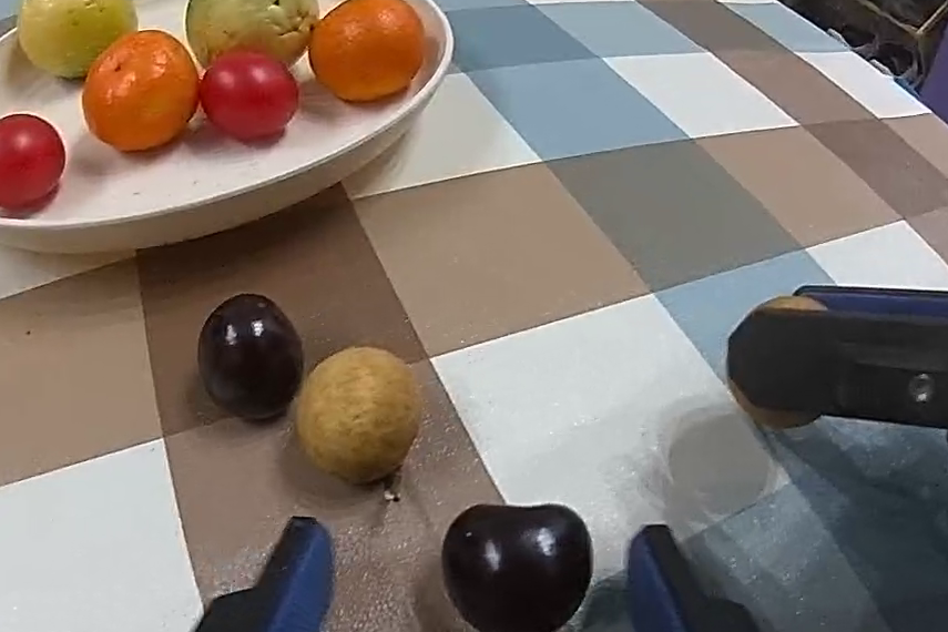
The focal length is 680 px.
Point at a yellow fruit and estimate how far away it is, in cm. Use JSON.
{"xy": [358, 411], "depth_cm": 12.6}
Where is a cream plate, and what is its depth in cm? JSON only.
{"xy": [142, 192], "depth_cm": 18.9}
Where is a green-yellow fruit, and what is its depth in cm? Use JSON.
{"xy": [74, 11], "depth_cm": 20.2}
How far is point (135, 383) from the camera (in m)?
0.151
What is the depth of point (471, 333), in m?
0.170
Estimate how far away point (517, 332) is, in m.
0.171
